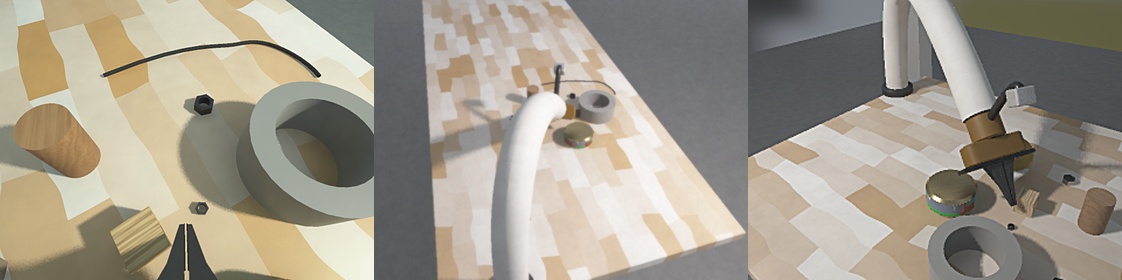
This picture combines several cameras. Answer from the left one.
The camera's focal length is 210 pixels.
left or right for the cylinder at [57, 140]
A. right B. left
B.
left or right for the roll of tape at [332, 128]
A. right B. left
A.
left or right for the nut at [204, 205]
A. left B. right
B.
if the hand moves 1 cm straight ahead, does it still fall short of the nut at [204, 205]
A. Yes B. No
A.
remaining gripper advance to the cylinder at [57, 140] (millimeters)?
15 mm
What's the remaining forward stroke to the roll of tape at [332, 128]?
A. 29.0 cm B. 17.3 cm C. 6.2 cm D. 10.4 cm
C.
